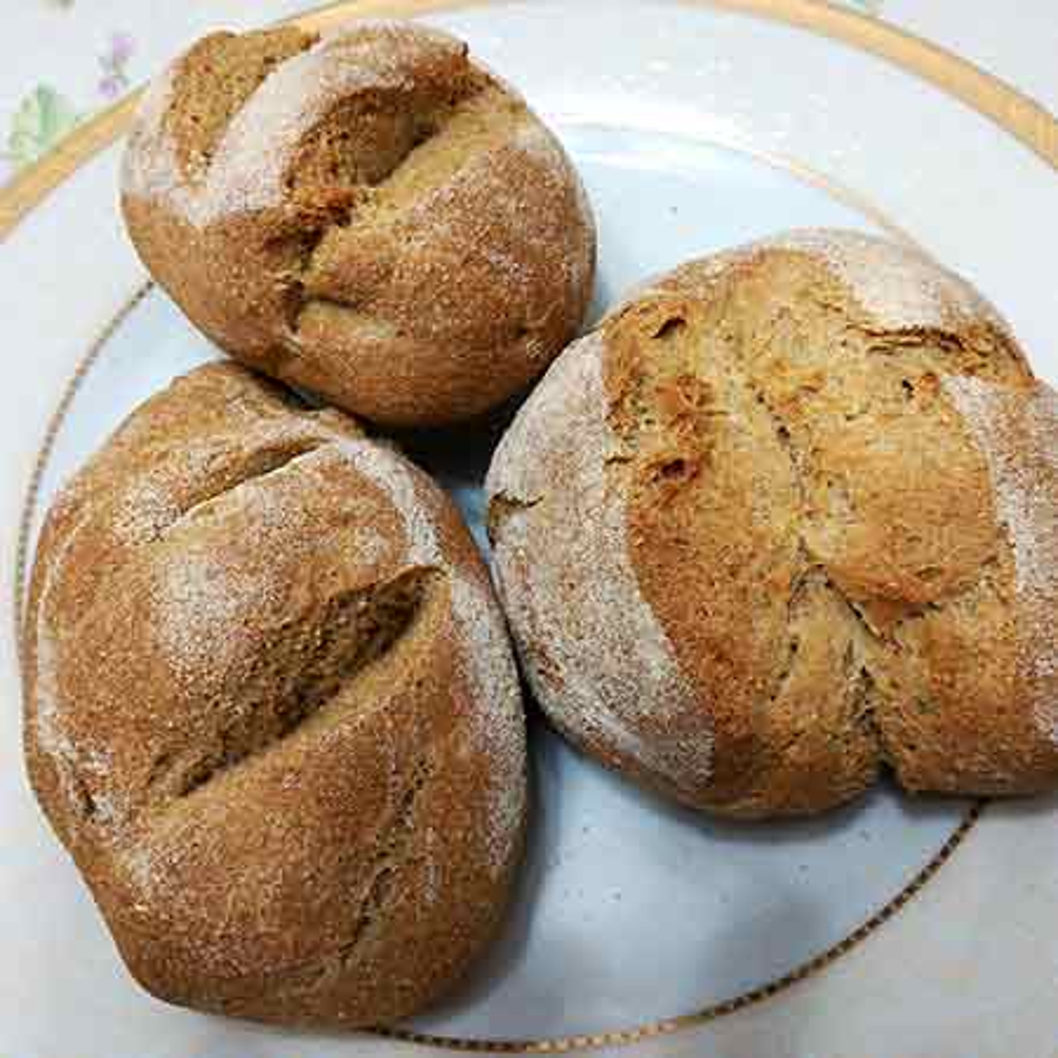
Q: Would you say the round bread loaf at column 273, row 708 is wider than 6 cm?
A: Yes
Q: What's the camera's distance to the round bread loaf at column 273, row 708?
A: 0.319 m from the camera.
